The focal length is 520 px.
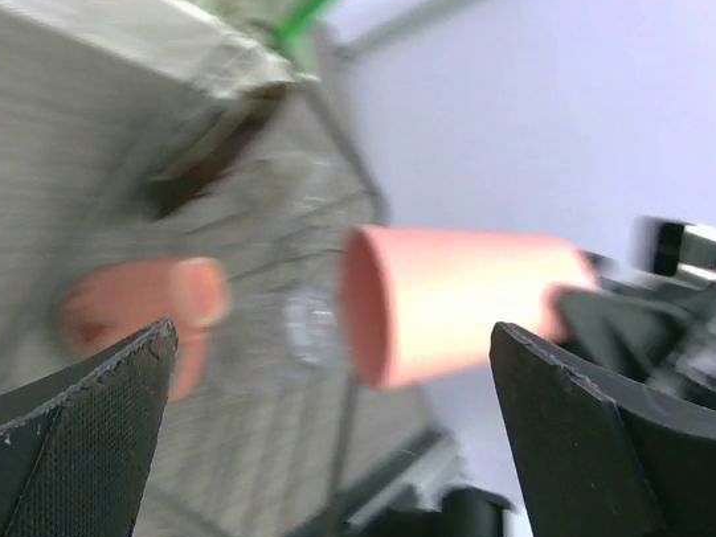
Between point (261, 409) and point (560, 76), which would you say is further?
point (560, 76)

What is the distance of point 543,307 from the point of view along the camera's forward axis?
270 mm

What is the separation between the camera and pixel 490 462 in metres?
0.88

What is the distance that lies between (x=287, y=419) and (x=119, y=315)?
25.7 centimetres

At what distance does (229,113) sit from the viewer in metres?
0.40

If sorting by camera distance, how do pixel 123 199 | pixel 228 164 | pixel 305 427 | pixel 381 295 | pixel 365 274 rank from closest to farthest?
pixel 381 295, pixel 365 274, pixel 228 164, pixel 123 199, pixel 305 427

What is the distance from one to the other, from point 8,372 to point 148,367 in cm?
25.0

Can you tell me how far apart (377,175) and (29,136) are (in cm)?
67.3

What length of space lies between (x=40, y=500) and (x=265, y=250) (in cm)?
49.3

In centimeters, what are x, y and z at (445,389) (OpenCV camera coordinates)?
(15.0, 20.8, 89.8)

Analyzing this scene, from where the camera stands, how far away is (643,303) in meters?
0.29

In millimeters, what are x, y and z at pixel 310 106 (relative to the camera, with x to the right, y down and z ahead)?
(-69, -235, 748)

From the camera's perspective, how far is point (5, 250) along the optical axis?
327mm

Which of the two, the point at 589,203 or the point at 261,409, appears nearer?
the point at 261,409

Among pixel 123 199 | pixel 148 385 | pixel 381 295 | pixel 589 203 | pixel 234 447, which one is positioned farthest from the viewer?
pixel 589 203

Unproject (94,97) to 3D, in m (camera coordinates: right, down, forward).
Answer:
(-0.217, -0.141, 0.420)

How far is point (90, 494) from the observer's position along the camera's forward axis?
0.312 ft

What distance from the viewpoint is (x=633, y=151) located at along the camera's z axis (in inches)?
30.30

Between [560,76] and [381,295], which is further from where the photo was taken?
[560,76]

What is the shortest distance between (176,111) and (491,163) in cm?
54.6

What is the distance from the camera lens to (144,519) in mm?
361

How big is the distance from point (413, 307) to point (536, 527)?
132mm

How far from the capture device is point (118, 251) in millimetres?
401
